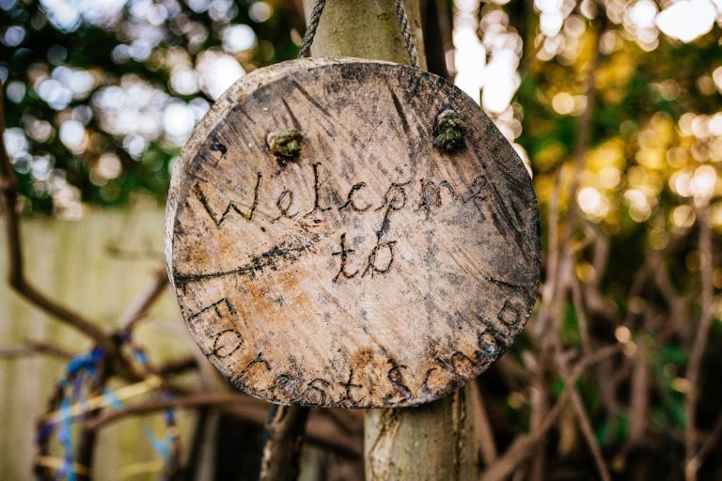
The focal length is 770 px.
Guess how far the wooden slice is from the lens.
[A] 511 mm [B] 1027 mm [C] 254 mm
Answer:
A
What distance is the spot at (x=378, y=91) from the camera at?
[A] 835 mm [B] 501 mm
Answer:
B
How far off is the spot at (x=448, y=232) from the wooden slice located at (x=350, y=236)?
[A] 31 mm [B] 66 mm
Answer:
B
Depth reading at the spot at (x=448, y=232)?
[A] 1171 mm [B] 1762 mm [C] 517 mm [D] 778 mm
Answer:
C
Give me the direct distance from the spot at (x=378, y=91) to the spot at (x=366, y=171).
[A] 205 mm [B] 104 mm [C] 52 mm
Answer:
C
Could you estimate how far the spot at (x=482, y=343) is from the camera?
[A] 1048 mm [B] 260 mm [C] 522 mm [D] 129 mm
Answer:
C
